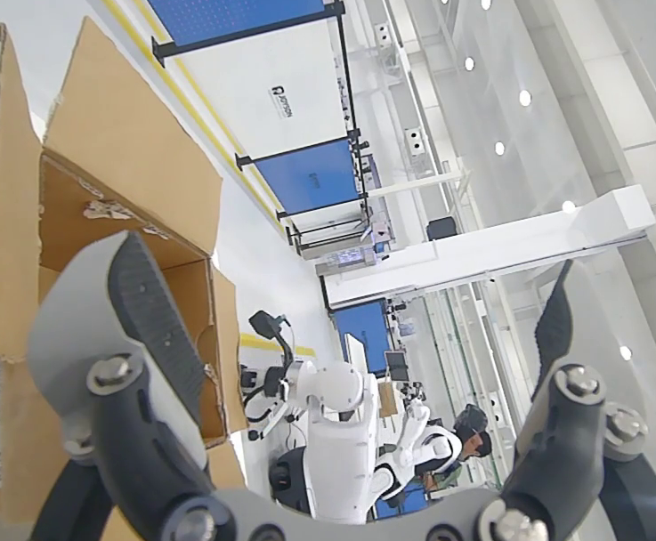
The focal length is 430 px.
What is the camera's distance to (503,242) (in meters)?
6.014

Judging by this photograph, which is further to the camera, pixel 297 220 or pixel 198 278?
pixel 297 220

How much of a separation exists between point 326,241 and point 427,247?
5.125 feet

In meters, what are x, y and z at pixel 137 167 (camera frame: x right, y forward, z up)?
(-0.184, 0.415, 0.099)

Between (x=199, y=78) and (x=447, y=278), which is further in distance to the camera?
(x=447, y=278)

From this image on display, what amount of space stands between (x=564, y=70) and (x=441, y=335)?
15.653 feet

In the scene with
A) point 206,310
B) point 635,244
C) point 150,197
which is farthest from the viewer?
point 635,244

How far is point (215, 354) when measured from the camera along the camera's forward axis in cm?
55.3

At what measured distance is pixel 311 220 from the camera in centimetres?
511.2

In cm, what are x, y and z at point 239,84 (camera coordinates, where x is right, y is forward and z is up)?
(-59.4, 282.6, 125.1)

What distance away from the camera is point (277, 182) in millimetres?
4116

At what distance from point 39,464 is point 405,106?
24.729 ft

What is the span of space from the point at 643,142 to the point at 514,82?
2.177 m

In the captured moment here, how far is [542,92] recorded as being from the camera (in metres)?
6.321

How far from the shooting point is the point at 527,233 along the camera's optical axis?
234.93 inches

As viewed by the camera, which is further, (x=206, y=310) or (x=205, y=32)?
(x=205, y=32)

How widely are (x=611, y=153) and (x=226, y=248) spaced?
5745 mm

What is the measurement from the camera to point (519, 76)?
651.5 cm

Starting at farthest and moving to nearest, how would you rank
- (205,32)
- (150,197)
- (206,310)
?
1. (205,32)
2. (206,310)
3. (150,197)

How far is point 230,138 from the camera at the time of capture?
335.5 centimetres

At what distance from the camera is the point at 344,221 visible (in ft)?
17.530

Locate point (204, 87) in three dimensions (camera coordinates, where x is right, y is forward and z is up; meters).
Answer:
(-0.824, 2.801, 1.217)

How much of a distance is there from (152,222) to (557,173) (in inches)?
280.35
